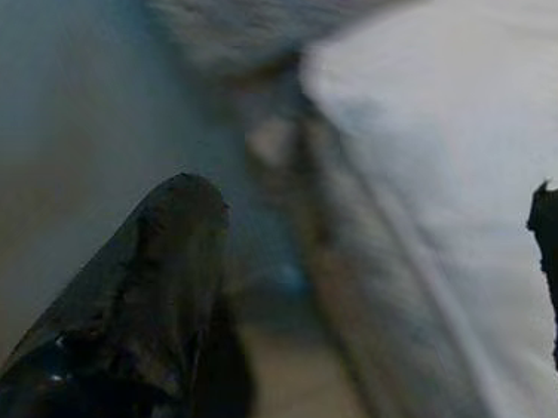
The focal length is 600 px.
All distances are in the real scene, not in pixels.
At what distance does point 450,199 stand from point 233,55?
25.6 cm

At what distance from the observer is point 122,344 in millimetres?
65

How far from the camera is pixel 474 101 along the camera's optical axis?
419 mm

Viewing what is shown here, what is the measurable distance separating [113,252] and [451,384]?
407mm

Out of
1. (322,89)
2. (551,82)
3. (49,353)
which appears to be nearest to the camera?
(49,353)

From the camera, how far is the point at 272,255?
895mm

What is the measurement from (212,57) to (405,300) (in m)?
0.275

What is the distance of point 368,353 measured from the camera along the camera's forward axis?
790 millimetres

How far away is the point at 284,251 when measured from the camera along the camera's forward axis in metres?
0.898

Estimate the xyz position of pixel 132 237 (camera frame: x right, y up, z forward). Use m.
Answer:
(-0.018, -0.003, 0.079)

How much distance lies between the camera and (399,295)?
48.3 cm

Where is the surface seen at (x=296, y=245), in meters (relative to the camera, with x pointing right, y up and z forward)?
(0.026, -0.051, 0.864)

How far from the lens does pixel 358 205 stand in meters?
0.532

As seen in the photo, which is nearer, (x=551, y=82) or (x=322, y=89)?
(x=551, y=82)

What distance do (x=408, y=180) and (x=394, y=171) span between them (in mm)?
21

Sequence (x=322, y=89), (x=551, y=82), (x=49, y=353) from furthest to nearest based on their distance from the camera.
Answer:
(x=322, y=89) → (x=551, y=82) → (x=49, y=353)

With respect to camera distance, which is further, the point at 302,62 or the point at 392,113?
the point at 302,62

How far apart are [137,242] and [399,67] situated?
0.435 meters

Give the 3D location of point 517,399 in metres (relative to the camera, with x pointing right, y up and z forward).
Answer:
(0.133, -0.106, 0.334)

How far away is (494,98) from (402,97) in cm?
7.4

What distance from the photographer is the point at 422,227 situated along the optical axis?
408 mm

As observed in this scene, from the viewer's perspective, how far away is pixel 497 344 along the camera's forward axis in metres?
0.338

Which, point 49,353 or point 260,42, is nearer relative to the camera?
point 49,353
